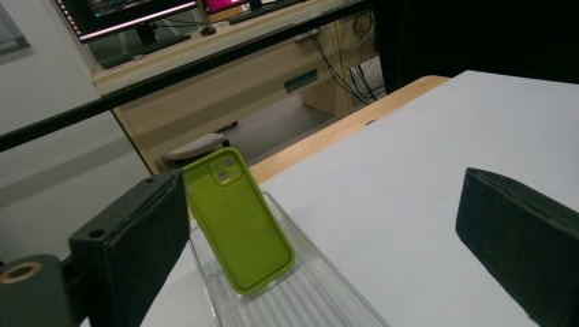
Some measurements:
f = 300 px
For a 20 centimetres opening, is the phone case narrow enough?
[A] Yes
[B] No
A

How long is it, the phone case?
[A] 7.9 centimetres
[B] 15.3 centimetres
B

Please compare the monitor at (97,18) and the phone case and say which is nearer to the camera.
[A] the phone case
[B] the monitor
A

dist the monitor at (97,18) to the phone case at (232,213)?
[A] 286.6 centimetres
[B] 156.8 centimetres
B

